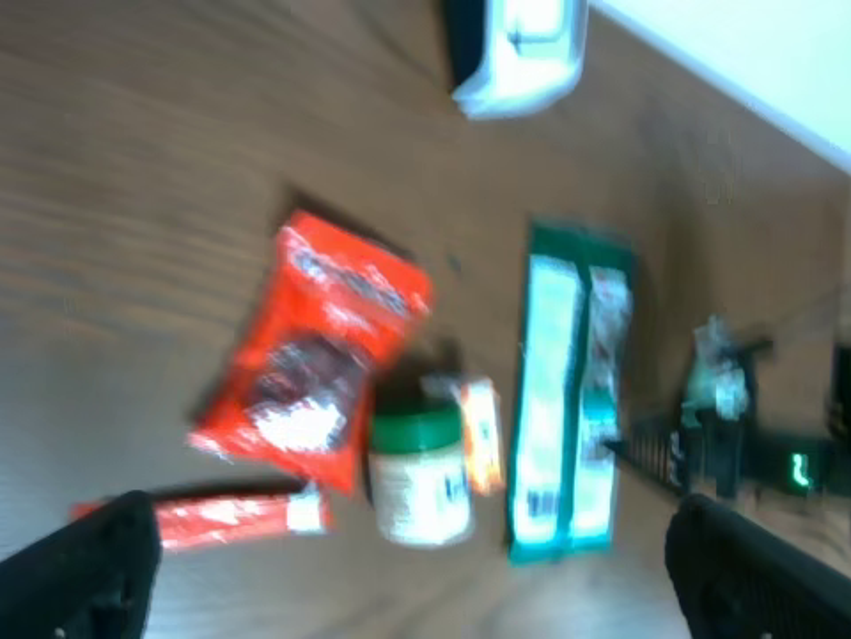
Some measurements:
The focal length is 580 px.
For a 3 centimetres opening, is the white label near column 422, row 496 narrow enough?
Answer: nope
Which of the red bag near column 343, row 309 or the light green packet near column 578, row 263 is the shorter distance from the camera?
Answer: the red bag
How long is the light green packet near column 578, row 263 in reality (cm)?
Answer: 30.6 centimetres
